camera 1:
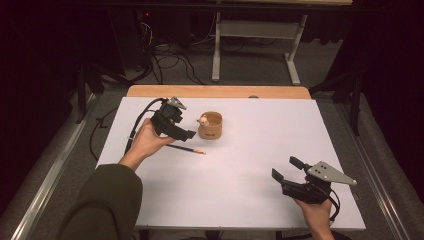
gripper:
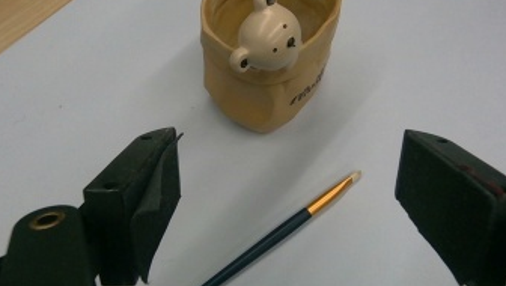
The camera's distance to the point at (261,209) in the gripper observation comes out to 20.8 cm.
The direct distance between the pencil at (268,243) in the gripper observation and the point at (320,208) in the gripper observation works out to 3.8 cm.
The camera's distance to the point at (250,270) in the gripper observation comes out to 19.6 cm.
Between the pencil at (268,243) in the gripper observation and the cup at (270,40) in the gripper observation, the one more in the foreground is the cup.
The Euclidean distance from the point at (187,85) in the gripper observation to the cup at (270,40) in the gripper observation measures 12.1 cm.
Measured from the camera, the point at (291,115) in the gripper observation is 21.3 cm away.
